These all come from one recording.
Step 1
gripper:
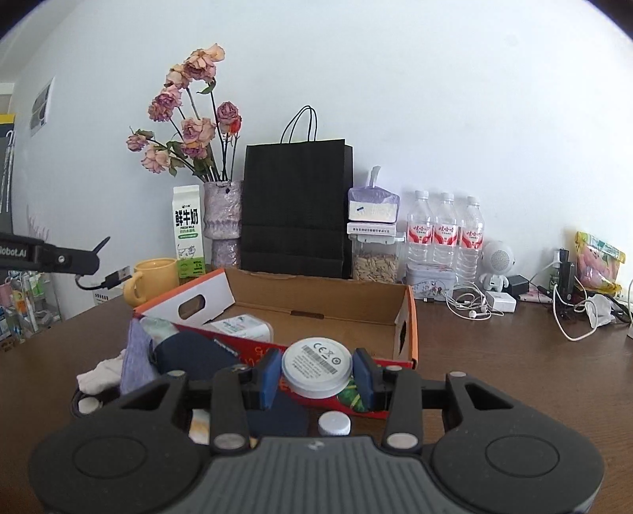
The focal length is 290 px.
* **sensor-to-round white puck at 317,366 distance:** 13.3 cm
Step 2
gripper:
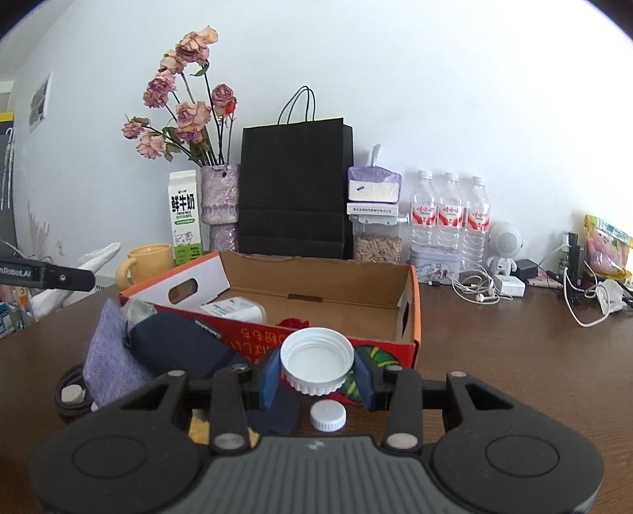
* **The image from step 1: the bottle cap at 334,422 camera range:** 24.6 cm
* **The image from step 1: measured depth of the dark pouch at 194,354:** 21.8 cm
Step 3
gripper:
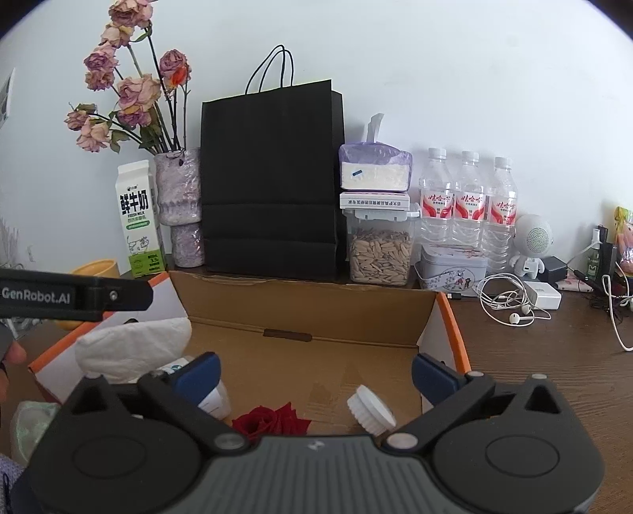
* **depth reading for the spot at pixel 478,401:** 7.0 cm
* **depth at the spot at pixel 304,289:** 30.9 cm
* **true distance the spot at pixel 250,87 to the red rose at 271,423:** 59.6 cm
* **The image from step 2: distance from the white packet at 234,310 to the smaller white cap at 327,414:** 16.7 cm
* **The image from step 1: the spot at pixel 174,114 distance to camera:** 76.1 cm
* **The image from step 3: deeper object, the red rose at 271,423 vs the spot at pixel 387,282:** the spot at pixel 387,282
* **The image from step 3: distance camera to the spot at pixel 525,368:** 25.6 cm
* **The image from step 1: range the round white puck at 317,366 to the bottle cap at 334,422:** 14.4 cm
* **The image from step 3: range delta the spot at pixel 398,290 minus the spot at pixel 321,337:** -4.6 cm
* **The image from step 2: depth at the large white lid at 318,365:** 13.9 cm
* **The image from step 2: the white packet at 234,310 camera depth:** 32.7 cm
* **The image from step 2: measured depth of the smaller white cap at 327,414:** 22.1 cm
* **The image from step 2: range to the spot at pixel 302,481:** 4.4 cm
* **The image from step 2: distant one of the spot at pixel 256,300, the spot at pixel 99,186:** the spot at pixel 99,186
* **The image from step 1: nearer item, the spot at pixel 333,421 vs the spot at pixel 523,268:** the spot at pixel 333,421
